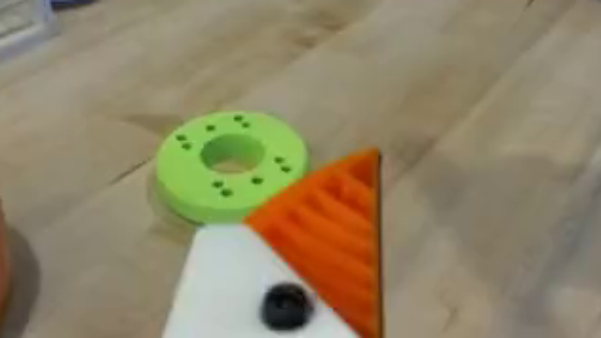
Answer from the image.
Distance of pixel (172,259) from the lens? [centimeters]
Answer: 37.9
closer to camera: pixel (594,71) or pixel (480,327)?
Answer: pixel (480,327)
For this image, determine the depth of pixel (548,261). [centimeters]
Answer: 37.6
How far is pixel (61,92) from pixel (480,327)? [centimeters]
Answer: 32.2
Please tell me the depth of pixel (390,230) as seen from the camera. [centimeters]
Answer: 39.4
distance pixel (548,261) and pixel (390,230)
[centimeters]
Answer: 9.0
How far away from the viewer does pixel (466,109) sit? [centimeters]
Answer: 48.5
